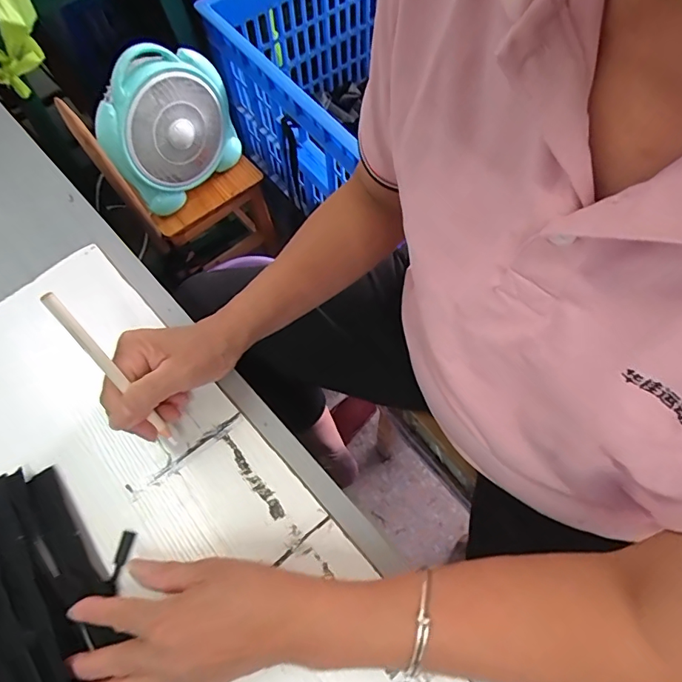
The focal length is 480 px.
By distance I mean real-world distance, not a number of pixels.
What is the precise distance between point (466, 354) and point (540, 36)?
0.200 meters

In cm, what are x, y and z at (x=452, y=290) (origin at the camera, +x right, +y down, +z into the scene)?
(7.1, -3.2, 30.6)

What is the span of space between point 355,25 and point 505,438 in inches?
44.03

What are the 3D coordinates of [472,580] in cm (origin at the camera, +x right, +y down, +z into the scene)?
(8.2, 15.0, 30.2)

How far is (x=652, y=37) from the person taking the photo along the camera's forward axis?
0.542 feet

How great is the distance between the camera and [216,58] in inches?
37.38

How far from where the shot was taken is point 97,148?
0.698 metres

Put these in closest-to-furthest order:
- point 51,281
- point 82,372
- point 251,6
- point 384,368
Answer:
point 82,372 → point 51,281 → point 384,368 → point 251,6

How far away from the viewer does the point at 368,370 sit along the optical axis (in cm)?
61.5

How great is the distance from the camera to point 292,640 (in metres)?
0.290

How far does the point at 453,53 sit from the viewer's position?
23.6 centimetres

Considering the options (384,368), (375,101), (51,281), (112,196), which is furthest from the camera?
(112,196)

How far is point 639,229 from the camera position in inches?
6.63

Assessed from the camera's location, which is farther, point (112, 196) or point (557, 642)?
point (112, 196)

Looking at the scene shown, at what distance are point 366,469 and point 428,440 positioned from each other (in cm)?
40.4

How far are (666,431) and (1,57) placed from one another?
1000 millimetres

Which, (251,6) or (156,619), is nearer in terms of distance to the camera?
(156,619)

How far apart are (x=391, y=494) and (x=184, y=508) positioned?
2.500 feet

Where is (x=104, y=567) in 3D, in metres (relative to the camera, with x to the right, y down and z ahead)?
(-0.176, 0.168, 0.356)

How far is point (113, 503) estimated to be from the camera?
37.8 cm

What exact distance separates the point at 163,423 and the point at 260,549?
0.120m

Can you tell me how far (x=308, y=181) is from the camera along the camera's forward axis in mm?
979

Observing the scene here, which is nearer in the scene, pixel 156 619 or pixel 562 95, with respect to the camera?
pixel 562 95
